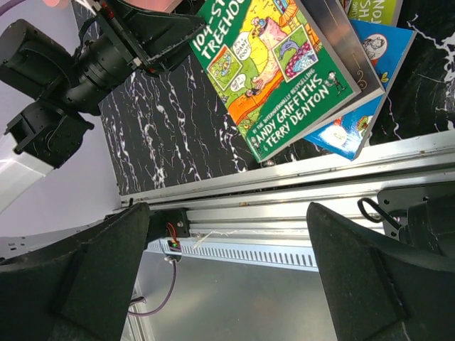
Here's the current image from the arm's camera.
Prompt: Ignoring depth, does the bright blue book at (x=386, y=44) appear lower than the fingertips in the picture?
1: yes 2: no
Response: 2

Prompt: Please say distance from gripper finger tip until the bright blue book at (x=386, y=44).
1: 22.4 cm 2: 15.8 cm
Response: 1

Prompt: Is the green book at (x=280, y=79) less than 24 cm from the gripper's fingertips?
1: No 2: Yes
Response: 2

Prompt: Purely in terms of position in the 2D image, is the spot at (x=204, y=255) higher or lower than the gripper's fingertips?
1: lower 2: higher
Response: 1

